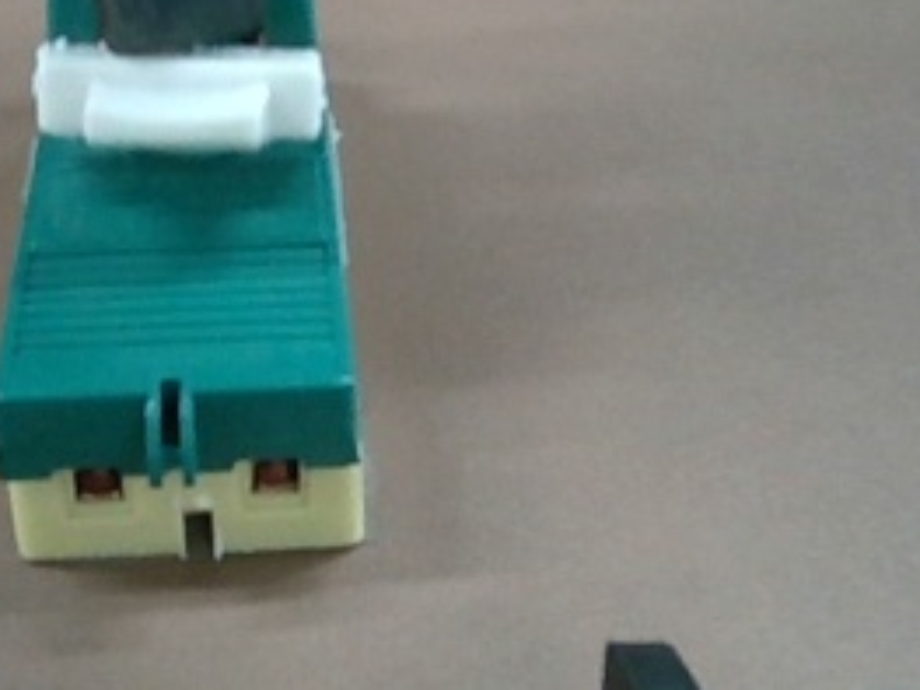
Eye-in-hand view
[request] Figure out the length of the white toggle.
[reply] About 4.0 cm, I think.
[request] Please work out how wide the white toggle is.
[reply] Just about 1.3 cm.
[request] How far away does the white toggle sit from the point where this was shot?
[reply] 18.0 cm or so.
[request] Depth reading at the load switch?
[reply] That's 17.0 cm.
